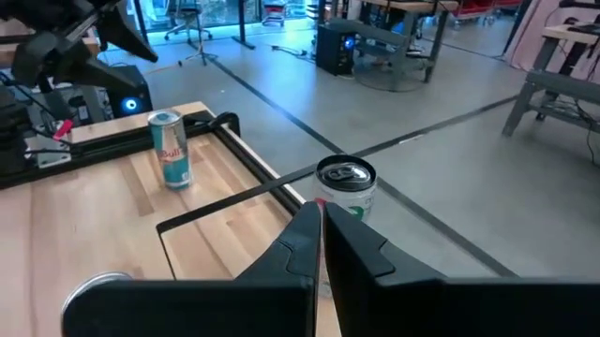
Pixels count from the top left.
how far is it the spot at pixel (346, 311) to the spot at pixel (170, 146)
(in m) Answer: roughly 0.48 m
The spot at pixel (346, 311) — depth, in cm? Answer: roughly 8 cm
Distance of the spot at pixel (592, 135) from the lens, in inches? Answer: roughly 96 in
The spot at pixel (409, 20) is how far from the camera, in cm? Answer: roughly 291 cm
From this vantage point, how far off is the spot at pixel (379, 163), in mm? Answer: roughly 2093 mm
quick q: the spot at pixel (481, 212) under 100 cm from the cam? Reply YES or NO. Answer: NO
